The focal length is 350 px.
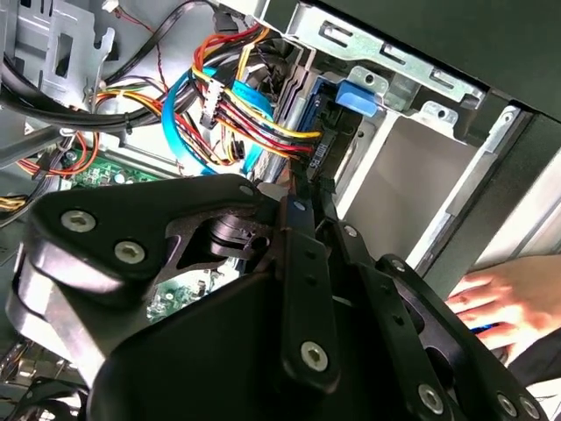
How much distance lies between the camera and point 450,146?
0.189 m

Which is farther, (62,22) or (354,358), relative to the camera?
(62,22)

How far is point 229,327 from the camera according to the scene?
71 millimetres

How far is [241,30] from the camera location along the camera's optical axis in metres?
0.216

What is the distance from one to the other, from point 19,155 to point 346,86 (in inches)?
8.23

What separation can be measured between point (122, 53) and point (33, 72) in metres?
0.069

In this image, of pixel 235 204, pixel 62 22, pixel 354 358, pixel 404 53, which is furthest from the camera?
pixel 62 22

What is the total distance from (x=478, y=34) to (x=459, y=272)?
104mm

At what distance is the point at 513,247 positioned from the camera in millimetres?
375

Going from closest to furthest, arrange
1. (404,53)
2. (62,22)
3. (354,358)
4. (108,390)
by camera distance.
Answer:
(108,390) < (354,358) < (404,53) < (62,22)

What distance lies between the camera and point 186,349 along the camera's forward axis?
6.3 centimetres

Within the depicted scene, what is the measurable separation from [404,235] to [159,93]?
0.703 ft

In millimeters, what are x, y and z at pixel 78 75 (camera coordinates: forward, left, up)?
(227, 133, 88)

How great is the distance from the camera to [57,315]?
0.223ft

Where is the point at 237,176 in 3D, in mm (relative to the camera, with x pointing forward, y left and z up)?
(117, 14, 11)

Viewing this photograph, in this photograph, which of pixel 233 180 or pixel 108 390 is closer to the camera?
pixel 108 390

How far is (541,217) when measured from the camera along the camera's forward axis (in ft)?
1.181

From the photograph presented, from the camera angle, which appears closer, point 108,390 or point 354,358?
point 108,390

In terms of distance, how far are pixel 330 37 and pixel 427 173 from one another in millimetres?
118

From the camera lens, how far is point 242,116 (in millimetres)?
167

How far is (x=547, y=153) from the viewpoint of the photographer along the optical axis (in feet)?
0.467

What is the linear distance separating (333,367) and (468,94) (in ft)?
0.412

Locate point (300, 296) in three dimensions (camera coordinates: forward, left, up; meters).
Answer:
(0.077, -0.005, -0.020)
